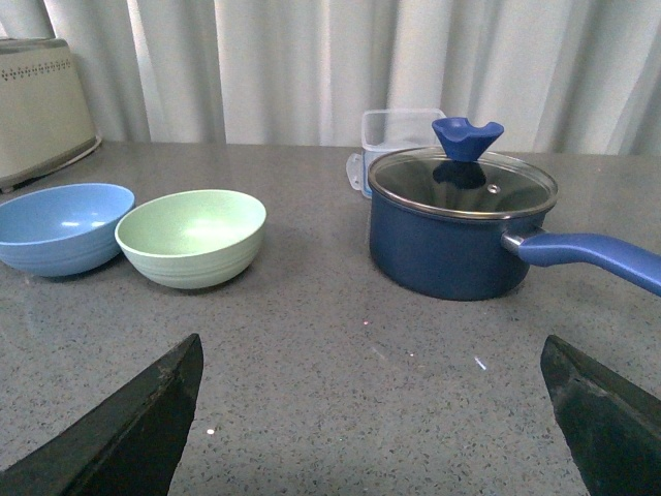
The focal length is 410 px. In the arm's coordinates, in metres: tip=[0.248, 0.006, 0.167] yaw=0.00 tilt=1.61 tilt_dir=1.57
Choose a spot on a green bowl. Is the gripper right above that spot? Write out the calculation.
Green bowl: at (189, 240)
Going straight down, the gripper lands: below the picture
Offset right in the picture: about -0.165 m
Offset up in the picture: about 0.319 m
Picture right, in the arm's axes = (cos(yaw), sin(yaw)) = (cos(0.00), sin(0.00)) = (1.000, 0.000)
Picture up, in the arm's axes = (-sin(yaw), cos(yaw)) = (0.000, 1.000)
Move = offset right * picture right + offset up * picture up = -0.165 * (1.000, 0.000) + 0.319 * (0.000, 1.000) = (-0.165, 0.319) m
Goal = tip + move = (0.248, 0.006) + (-0.165, 0.319) = (0.083, 0.325) m
Distance to move = sqrt((-0.165)^2 + 0.319^2) = 0.359 m
Lined up (within 0.02 m)? 0.359 >= 0.02, so no
